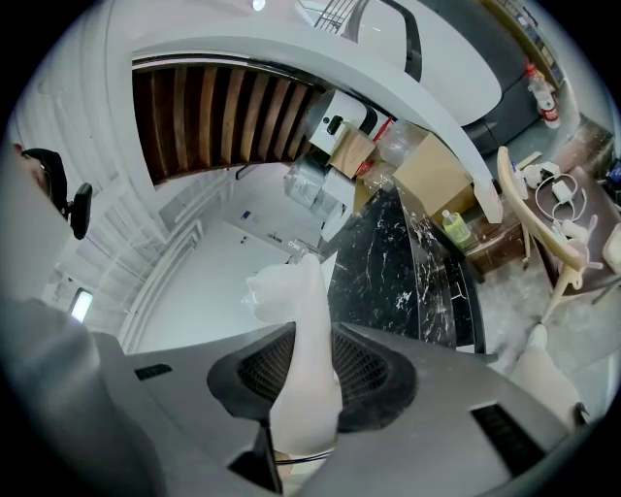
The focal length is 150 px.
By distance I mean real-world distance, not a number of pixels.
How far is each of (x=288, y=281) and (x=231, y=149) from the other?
7.263ft

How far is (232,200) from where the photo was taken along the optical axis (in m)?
3.029

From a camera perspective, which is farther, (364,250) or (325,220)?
(325,220)

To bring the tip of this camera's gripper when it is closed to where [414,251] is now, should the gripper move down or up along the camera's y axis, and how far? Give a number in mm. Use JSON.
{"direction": "up", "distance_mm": 52}

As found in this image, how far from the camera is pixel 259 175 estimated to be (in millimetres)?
3705

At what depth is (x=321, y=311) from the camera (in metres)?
0.106

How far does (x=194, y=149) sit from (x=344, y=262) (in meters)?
2.117

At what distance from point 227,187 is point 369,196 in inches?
117.02

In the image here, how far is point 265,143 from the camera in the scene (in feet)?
5.958

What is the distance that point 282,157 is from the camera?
2268 millimetres

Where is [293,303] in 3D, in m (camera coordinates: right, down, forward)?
(-0.016, 0.042, 0.115)

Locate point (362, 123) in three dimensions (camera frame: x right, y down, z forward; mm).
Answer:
(383, -1001, 900)

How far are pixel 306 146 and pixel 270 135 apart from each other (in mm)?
725

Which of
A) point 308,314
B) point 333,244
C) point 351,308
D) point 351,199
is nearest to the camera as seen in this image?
point 308,314

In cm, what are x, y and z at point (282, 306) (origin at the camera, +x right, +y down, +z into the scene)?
(-2.6, 4.6, 11.7)

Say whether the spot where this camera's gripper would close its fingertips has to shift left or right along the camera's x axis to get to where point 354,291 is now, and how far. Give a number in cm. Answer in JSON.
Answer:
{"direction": "right", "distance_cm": 10.1}

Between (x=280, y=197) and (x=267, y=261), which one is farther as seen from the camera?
(x=280, y=197)

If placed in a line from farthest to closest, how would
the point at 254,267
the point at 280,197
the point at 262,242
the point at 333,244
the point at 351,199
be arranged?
the point at 280,197
the point at 262,242
the point at 254,267
the point at 351,199
the point at 333,244

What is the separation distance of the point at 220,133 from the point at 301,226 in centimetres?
249.0

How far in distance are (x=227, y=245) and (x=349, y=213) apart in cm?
237.3

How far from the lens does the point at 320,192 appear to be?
5.335ft

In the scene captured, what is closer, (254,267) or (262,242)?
(254,267)

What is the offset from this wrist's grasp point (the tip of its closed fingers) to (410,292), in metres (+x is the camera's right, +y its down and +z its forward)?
(0.150, 0.007, 0.081)

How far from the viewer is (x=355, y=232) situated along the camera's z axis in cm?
47.5

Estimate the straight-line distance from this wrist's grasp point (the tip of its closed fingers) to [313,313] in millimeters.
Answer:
10

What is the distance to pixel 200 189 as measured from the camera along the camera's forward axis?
2.141 metres

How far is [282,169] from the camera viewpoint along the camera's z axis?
13.715 feet
